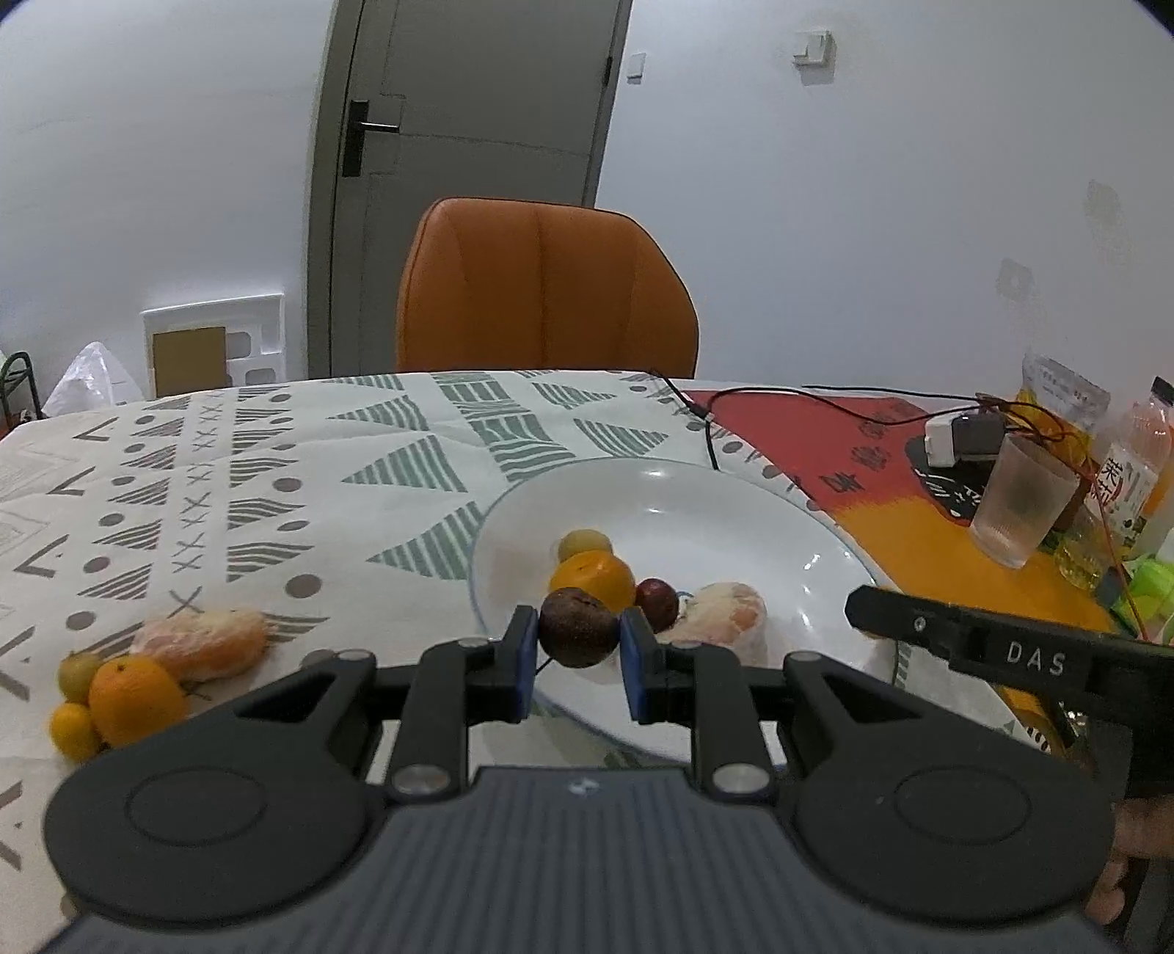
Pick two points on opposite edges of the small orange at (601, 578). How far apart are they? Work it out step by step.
Real span ≈ 3.5 cm
Endpoints: (559, 565), (635, 590)
Apparent span = √((635 - 559)² + (590 - 565)²) = 80 px
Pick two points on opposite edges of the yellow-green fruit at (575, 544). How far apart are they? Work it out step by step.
Real span ≈ 2.5 cm
Endpoints: (558, 548), (608, 538)
Apparent span = √((608 - 558)² + (548 - 538)²) = 51 px
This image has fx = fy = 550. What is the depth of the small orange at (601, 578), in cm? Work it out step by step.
Depth = focal length × real span / apparent span = 550 × 3.5 / 80 = 24.1 cm
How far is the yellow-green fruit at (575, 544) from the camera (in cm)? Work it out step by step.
Depth = focal length × real span / apparent span = 550 × 2.5 / 51 = 27.0 cm
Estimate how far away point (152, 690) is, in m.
0.142
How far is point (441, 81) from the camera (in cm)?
118.2
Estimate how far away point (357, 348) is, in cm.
151.7
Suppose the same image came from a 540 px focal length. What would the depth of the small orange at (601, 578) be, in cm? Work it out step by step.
Depth = focal length × real span / apparent span = 540 × 3.5 / 80 = 23.6 cm
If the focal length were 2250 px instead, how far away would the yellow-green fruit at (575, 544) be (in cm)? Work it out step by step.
Depth = focal length × real span / apparent span = 2250 × 2.5 / 51 = 110.3 cm
